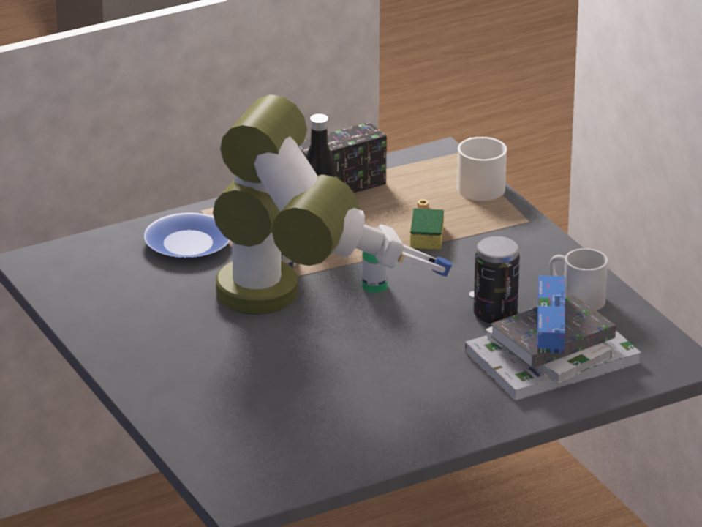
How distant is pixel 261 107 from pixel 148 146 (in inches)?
30.46

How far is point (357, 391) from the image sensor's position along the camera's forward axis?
16.185 feet

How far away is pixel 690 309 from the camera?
5623 millimetres

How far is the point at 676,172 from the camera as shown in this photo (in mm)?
5545

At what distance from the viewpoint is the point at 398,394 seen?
492.6 centimetres

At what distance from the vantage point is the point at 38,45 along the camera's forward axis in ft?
18.108

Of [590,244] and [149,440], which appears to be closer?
[149,440]

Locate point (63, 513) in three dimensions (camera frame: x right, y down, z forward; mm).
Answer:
(-585, 507, 6012)

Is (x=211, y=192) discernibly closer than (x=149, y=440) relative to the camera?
No

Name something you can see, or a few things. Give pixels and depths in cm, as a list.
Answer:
- mug (584, 275): 511.2 cm
- cylinder (443, 264): 500.2 cm

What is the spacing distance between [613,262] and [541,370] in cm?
93.9

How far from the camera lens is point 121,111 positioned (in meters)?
5.679

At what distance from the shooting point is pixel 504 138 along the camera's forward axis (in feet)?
24.237

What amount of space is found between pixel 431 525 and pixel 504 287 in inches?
40.73

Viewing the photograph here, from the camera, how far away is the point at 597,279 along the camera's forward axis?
512.2 centimetres

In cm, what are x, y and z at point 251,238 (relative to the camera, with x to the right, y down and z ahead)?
(-17.0, -4.2, 506.8)

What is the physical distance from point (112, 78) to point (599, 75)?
0.937 metres

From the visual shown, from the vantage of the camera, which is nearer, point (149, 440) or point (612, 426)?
point (149, 440)
